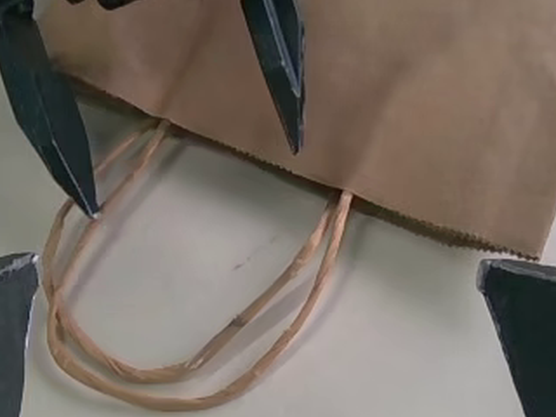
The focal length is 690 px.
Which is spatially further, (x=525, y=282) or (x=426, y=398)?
(x=426, y=398)

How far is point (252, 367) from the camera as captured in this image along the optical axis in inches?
8.23

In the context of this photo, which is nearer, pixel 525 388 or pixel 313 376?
pixel 525 388

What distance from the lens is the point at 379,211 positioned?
239mm

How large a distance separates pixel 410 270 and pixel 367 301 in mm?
19

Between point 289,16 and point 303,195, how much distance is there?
2.50 inches

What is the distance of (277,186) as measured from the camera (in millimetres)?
243

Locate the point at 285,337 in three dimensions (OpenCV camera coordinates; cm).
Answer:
(0.2, 4.0, 21.5)

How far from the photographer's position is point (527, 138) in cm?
25.1

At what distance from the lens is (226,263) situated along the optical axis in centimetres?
22.6

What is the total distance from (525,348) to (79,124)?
0.546ft

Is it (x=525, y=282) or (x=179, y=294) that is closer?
(x=525, y=282)

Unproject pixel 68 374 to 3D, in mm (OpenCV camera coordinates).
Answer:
(-63, 50, 201)

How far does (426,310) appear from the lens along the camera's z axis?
8.78 inches

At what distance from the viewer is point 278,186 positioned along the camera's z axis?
243mm

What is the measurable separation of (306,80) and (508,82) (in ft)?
0.24

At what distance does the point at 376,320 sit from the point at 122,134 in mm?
111

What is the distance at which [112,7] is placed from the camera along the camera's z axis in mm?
224

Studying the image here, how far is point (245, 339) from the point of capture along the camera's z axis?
213 millimetres

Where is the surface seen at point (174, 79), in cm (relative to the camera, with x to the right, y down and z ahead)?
(-3.9, -4.9, 25.6)

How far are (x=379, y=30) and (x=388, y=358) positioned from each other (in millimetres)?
126
